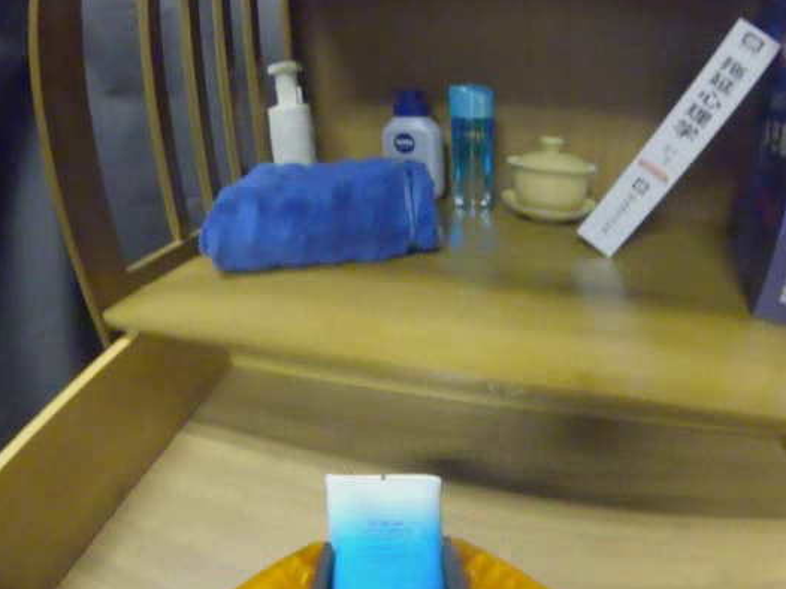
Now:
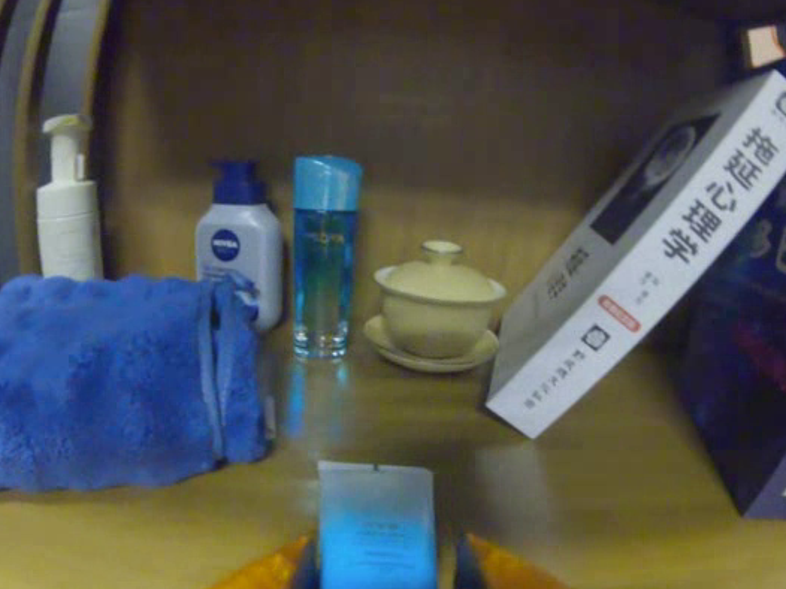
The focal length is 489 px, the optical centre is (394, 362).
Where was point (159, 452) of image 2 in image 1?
[380, 234]
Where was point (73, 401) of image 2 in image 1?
[334, 205]
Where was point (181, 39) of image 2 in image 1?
[349, 5]
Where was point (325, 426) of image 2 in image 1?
[473, 246]
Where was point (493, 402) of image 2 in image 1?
[581, 230]
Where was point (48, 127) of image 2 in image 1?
[272, 70]
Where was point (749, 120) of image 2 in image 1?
[723, 51]
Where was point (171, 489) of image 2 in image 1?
[381, 265]
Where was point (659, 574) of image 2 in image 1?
[674, 322]
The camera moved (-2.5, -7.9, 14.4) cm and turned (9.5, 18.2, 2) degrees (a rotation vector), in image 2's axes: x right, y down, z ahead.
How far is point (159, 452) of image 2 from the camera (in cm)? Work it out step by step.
Same point in image 1: (380, 234)
Lens distortion: too large to triangulate
Depth: about 16.7 cm
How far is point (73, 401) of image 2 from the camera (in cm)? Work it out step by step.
Same point in image 1: (334, 205)
Lens distortion: too large to triangulate
Depth: about 14.8 cm
